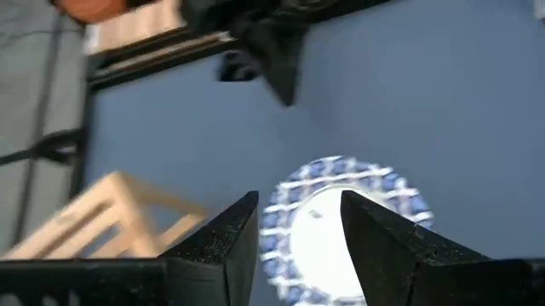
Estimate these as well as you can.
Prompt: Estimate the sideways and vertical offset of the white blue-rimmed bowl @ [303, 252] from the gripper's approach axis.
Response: right 2.4 cm; down 16.7 cm

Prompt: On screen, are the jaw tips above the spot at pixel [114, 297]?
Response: yes

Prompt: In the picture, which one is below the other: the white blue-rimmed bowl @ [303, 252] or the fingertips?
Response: the white blue-rimmed bowl @ [303, 252]

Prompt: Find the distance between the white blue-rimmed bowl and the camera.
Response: 33.2 cm

